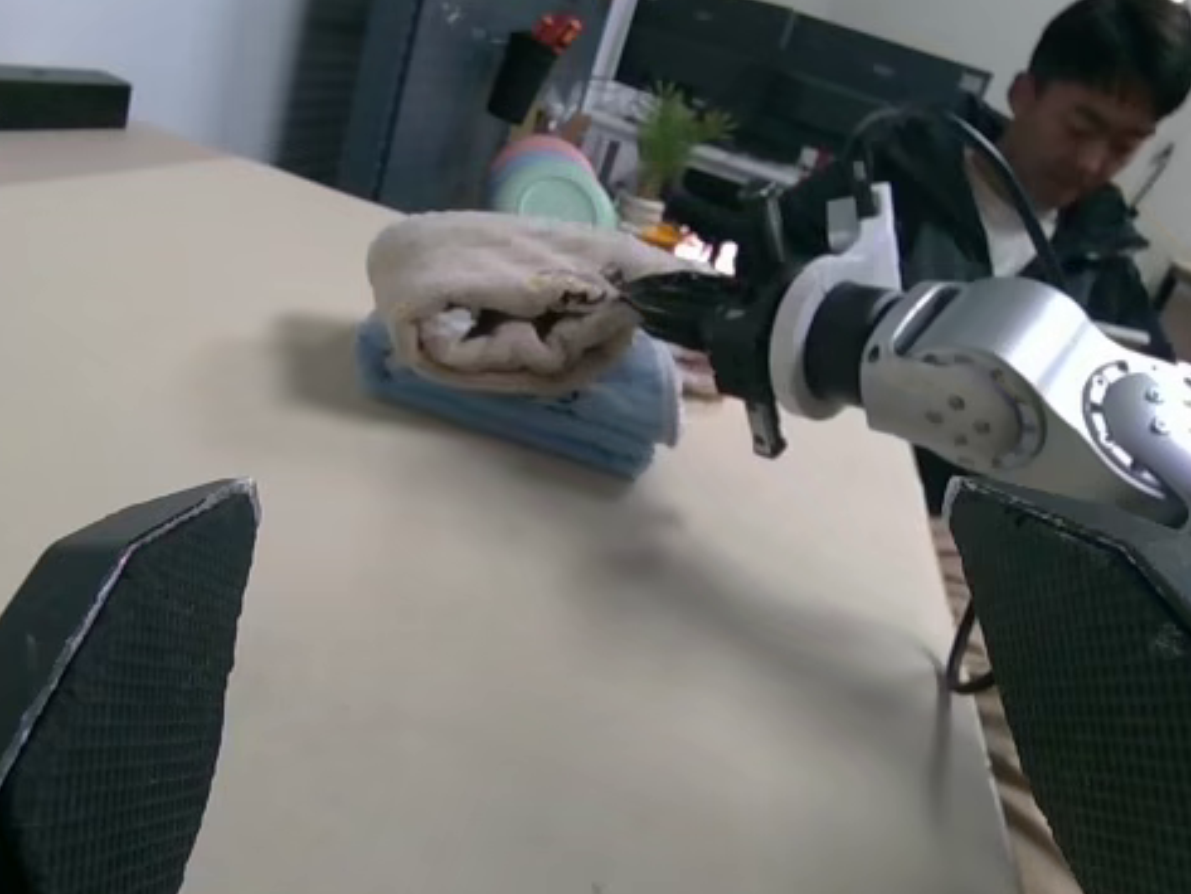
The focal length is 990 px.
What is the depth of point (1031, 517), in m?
0.09
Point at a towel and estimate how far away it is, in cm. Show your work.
Position in the image: (497, 303)
Opposite edges: (374, 287), (639, 320)
Span in pixels = √((639 - 374)² + (320 - 287)²) = 267 px
Physical span ≈ 12.1 cm
Distance = focal length × physical span / span in pixels = 990 × 12.1 / 267 = 44.9 cm
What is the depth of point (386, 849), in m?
0.23
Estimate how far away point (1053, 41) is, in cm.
99.7
